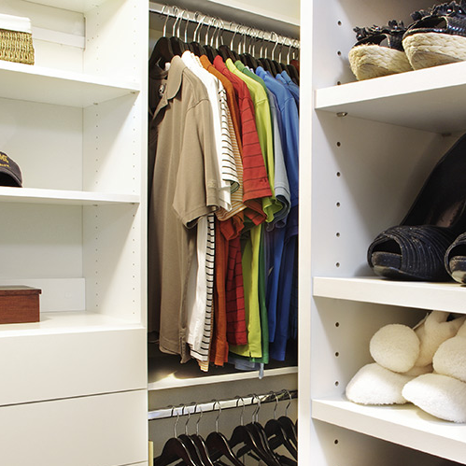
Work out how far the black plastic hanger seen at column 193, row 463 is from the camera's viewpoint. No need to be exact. 1.9 metres
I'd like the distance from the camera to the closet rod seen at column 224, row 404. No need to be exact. 2.0 metres
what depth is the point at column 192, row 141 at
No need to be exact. 1.8 metres
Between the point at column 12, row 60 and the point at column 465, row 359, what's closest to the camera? the point at column 465, row 359
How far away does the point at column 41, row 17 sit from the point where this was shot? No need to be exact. 2.0 metres
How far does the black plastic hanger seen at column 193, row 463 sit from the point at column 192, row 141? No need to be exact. 0.7 metres
